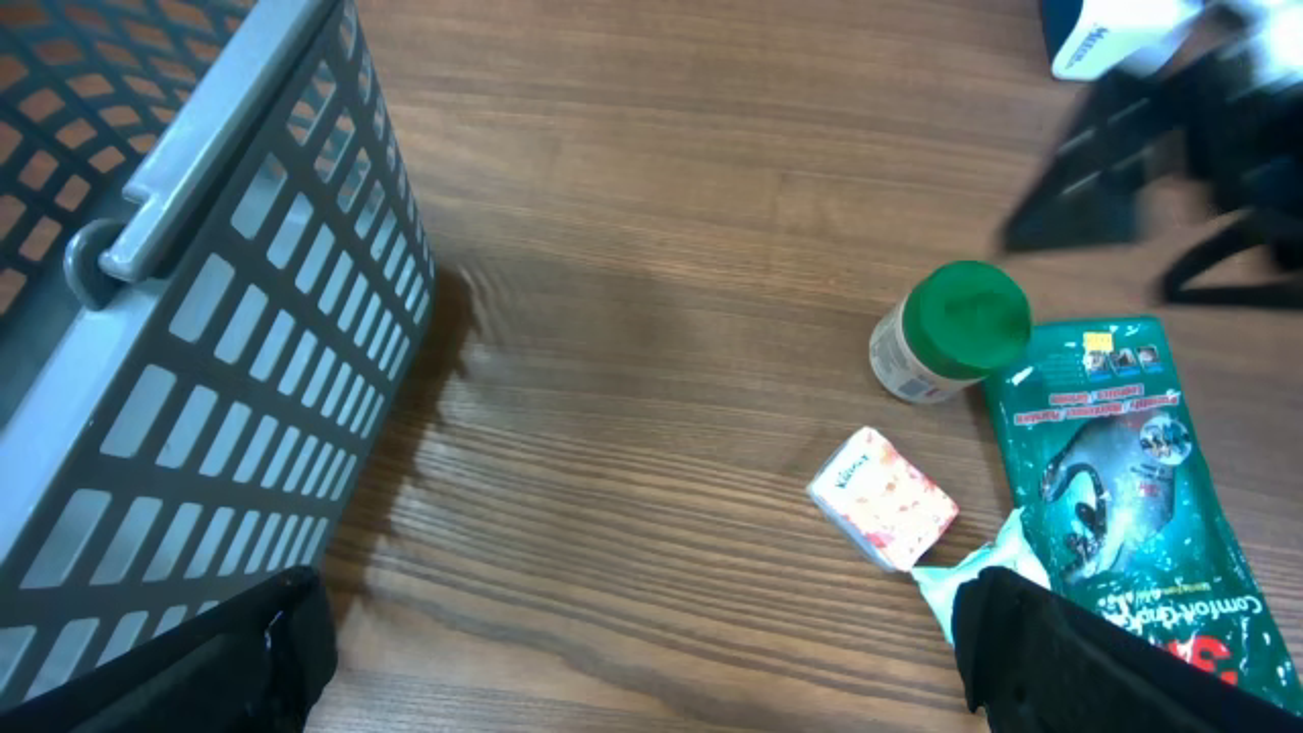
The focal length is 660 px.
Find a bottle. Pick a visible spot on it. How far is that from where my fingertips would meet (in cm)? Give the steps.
Where the fingertips would meet: pixel (646, 601), depth ≈ 9.5 cm
Bottle: pixel (951, 332), depth ≈ 36.7 cm
Forward = object depth - fingertip depth = 36.7 - 9.5 = 27.2 cm
Right of the fingertips ≈ 16.7 cm
Down from the fingertips ≈ -5.3 cm
Total distance = √(forward² + right² + down²) = √(27.2² + 16.7² + (-5.3)²) = 32.4 cm
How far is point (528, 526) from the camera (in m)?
0.409
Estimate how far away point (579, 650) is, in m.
0.390
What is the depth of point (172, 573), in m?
0.220
